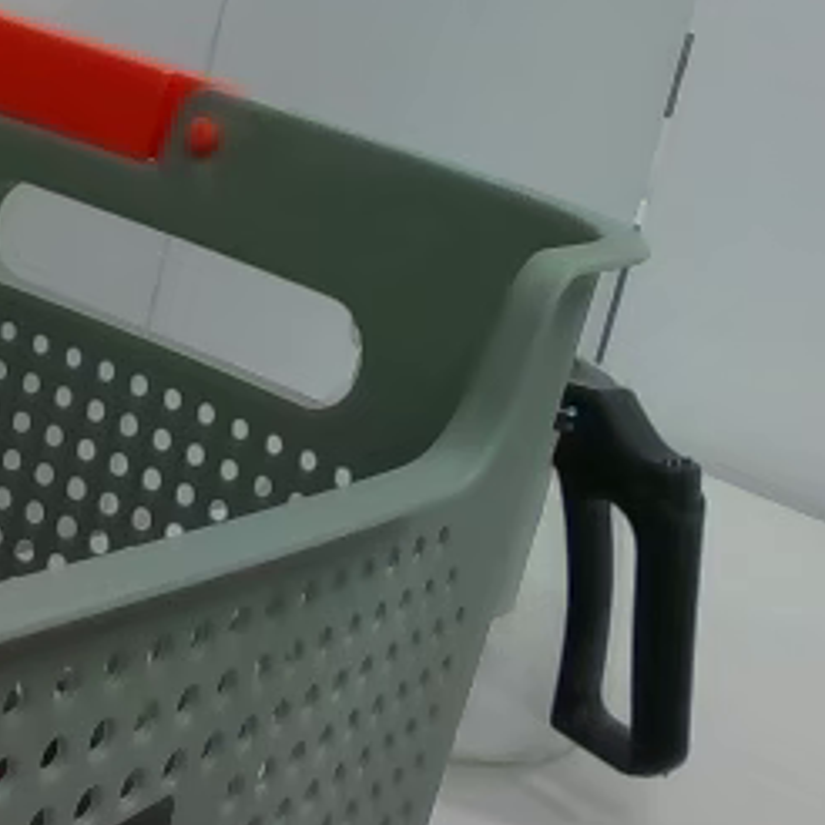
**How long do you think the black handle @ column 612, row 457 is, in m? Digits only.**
0.109

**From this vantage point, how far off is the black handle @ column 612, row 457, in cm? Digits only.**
58.3

